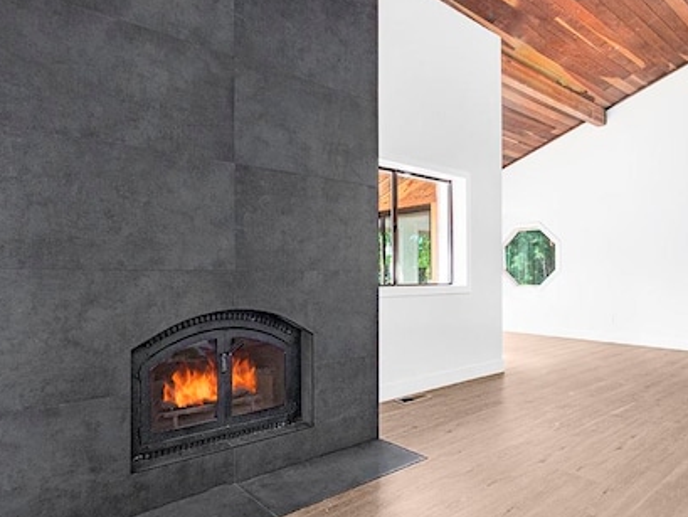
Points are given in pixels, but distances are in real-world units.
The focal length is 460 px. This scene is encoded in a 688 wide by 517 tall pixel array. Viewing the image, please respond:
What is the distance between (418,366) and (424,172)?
6.00 ft

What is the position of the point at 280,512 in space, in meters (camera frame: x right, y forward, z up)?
(-0.30, 2.05, -1.18)

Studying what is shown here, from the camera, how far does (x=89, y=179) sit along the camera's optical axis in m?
2.02

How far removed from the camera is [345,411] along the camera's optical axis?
114 inches

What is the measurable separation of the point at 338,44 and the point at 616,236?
631cm

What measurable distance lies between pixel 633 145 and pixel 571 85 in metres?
1.58

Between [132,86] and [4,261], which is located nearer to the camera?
[4,261]

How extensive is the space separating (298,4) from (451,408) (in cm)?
306

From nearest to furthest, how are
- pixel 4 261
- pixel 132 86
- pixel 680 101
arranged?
1. pixel 4 261
2. pixel 132 86
3. pixel 680 101

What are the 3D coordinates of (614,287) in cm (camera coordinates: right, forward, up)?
(429, 739, -48)

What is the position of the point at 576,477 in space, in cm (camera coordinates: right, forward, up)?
(125, 243, -118)

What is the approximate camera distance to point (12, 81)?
1.87m

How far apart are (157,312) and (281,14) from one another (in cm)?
180

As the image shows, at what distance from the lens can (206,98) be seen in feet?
7.85

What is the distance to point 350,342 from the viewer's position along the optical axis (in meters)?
2.96

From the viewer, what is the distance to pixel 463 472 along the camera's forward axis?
2.50 m

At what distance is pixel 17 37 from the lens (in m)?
1.90

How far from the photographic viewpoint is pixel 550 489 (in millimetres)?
2295

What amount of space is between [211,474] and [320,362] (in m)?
0.87

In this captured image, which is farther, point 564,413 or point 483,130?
point 483,130

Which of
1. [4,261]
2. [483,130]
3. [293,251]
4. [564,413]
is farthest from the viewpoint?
[483,130]

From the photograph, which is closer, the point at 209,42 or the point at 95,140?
the point at 95,140

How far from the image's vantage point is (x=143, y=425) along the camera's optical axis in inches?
85.5
